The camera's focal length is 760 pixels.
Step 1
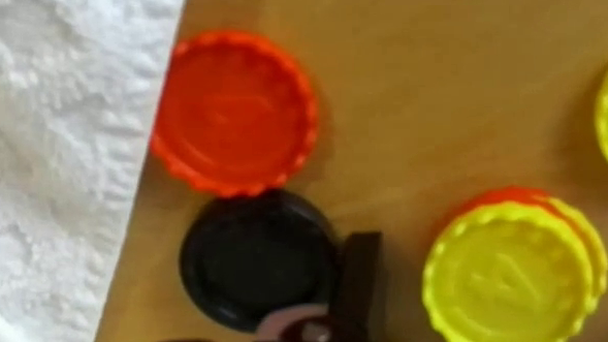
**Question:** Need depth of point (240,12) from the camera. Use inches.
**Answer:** 5.6in

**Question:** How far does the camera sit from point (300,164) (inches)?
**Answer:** 6.0in

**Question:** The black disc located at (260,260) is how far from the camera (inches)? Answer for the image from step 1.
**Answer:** 6.2in

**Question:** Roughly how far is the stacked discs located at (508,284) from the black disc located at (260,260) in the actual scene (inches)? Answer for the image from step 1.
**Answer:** 2.0in

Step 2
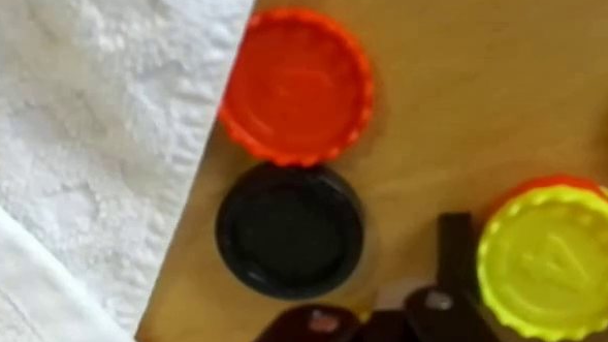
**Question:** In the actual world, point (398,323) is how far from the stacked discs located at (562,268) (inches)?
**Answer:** 1.8in

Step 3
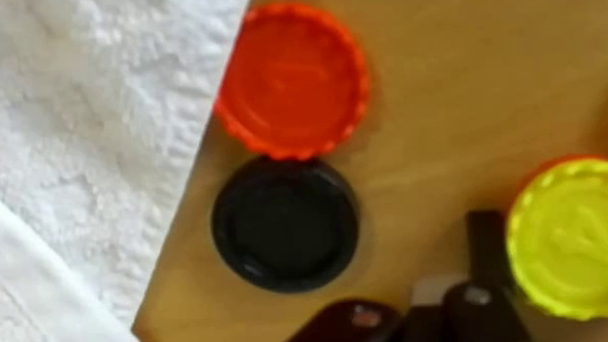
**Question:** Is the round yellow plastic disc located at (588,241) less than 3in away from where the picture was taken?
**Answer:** no

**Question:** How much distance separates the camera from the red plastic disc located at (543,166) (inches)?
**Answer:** 5.9in

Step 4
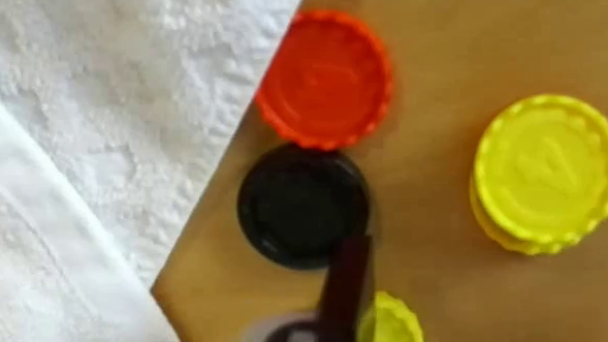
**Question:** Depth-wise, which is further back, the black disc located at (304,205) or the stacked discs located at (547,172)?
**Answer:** the black disc

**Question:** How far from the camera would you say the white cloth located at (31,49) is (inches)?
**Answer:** 7.1in

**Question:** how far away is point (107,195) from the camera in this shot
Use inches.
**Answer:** 7.5in

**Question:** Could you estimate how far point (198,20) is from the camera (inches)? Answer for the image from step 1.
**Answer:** 5.6in

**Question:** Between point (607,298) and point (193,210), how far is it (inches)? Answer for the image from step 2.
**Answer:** 3.6in

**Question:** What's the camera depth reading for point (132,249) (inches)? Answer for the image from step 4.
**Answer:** 7.7in

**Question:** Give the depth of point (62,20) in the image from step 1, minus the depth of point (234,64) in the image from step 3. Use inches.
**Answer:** -1.2in

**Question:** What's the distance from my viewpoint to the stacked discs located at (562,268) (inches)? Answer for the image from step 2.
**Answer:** 5.9in

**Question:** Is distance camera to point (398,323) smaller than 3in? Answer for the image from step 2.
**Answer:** no

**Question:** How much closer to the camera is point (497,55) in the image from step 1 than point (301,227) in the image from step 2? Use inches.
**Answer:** 1.0in

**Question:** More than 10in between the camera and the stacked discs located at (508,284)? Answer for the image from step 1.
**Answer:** no

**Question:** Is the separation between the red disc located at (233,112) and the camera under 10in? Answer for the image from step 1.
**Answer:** yes

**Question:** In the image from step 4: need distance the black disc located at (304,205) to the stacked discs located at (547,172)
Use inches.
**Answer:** 2.3in

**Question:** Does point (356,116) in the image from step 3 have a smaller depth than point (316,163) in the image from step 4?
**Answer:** yes

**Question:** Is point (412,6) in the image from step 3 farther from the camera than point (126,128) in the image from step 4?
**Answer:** no

